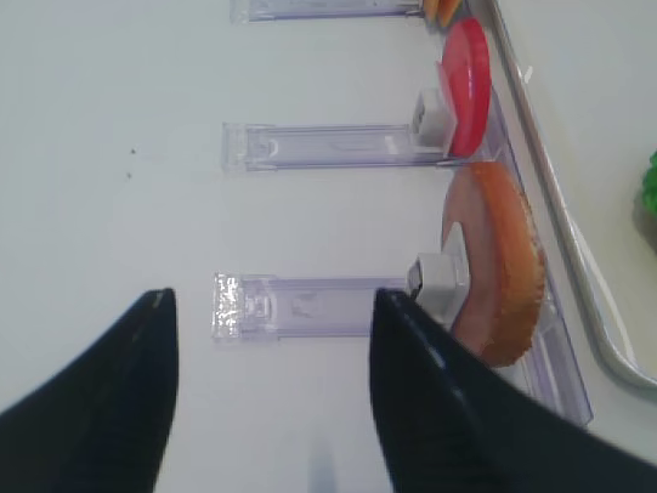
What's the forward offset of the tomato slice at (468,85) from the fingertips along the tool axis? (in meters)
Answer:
0.228 meters.
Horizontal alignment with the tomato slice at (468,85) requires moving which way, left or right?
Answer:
Right.
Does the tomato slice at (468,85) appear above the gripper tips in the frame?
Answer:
Yes.
